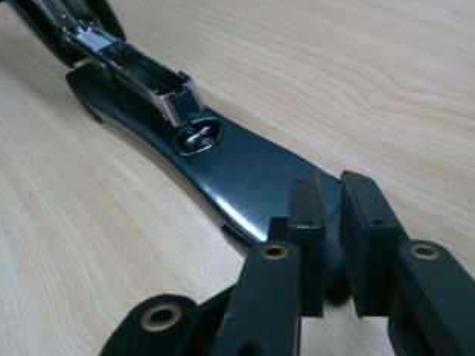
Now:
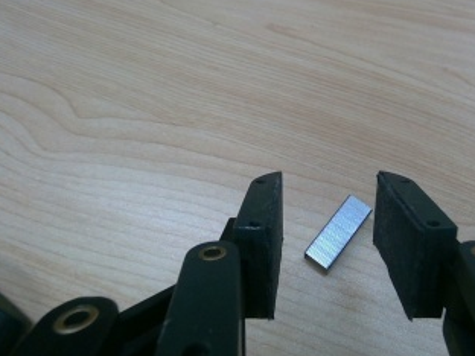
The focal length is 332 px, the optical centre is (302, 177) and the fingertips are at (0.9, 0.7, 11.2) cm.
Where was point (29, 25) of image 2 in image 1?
[348, 22]
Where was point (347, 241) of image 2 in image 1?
out of view
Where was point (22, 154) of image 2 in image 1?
[355, 107]
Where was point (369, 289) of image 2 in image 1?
out of view
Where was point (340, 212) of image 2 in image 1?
out of view
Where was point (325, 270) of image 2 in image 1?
out of view
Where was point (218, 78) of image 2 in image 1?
out of view
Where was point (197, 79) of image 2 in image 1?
out of view
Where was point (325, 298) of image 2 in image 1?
out of view
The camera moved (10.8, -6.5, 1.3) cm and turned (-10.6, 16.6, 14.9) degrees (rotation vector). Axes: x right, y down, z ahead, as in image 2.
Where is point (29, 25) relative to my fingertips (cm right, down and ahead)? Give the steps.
Same point in image 1: (348, 22)
Lens distortion: small
Corrected for the turn = (348, 22) rotated by (10.6, -16.6, -14.9) degrees = (195, -59)
Disparity in x = 195 - 29 = 166 px
Pixels from centre = 195 - 302 = -107 px
Depth = (focal length · move right - pixels from centre · move ahead) / disparity = (332 · 10.8 - (-107) · 1.3) / 166 = (3585.6 - (-139.1)) / 166 = 3724.7 / 166 = 22.4 cm
Right of the camera ≈ -18.6 cm
Down from the camera ≈ -10.5 cm
Offset = (right, down, depth) - fingertips = (-18.6, -10.5, 22.4) - (0.9, 0.7, 11.2) = (-19.5, -11.2, 11.2) cm
Is that point where the fingertips would close? no
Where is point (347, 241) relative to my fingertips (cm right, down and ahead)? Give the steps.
Same point in image 1: out of view, so can't triangulate
Depth ≈ 14.5 cm
Right of the camera = (x - centre x) · depth / focal length = (347 - 302) · 14.5 / 332 = 2.0 cm
Down from the camera = (y - centre y) · depth / focal length = (241 - 177) · 14.5 / 332 = 2.8 cm
Offset = (right, down, depth) - fingertips = (2.0, 2.8, 14.5) - (0.9, 0.7, 11.2) = (1.1, 2.1, 3.3) cm
Is that point where the fingertips would close? no
